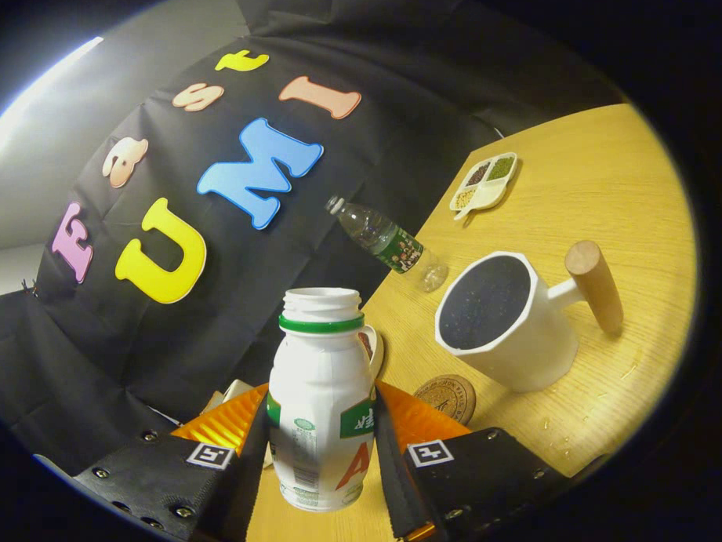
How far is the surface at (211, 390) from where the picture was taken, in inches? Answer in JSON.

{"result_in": 25.1}

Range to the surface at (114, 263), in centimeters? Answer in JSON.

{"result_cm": 56.3}

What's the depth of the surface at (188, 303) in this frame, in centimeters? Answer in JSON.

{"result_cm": 63.1}

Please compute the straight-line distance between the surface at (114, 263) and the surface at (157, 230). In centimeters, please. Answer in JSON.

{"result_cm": 22.2}

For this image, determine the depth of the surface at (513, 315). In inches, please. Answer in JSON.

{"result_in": 4.0}

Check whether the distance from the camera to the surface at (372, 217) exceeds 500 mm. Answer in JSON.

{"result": false}

